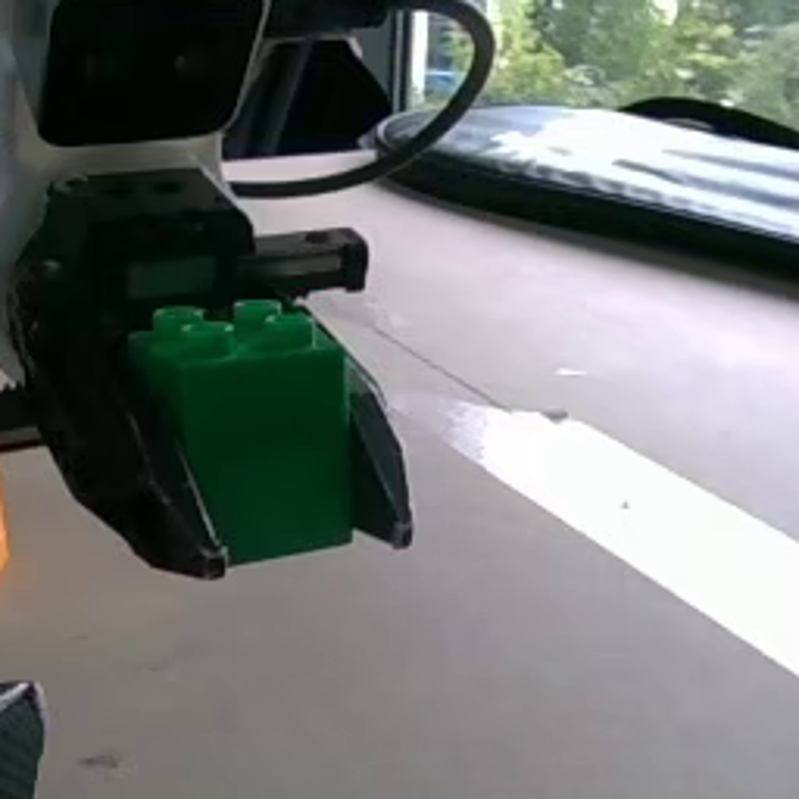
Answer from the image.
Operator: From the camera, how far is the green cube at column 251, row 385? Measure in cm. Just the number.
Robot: 21.2
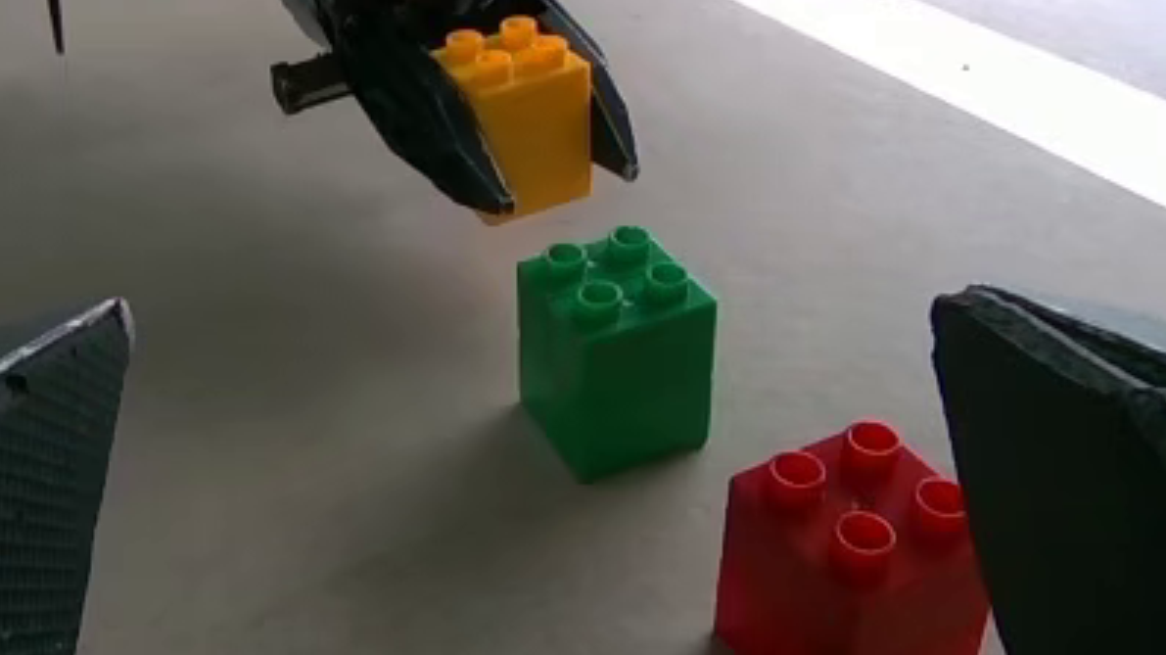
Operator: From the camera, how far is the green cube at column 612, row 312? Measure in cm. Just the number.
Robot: 22.9
